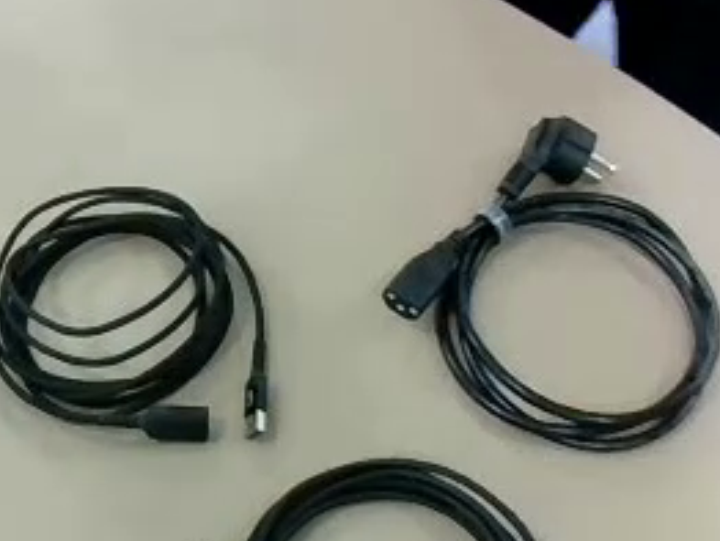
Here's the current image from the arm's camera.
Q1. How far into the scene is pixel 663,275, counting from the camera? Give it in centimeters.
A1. From where the picture was taken, pixel 663,275 is about 56.2 cm away.

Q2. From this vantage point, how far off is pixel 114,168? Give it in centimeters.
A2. Pixel 114,168 appears at a camera distance of 59.9 cm.

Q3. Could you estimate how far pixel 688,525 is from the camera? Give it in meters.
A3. Seen from the camera, pixel 688,525 lies at a depth of 0.475 m.

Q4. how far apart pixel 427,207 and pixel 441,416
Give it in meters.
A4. In the real scene, pixel 427,207 and pixel 441,416 are separated by 0.136 m, point to point.

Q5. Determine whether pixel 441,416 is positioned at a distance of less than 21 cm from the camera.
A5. No.

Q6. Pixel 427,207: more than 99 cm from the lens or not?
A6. No.

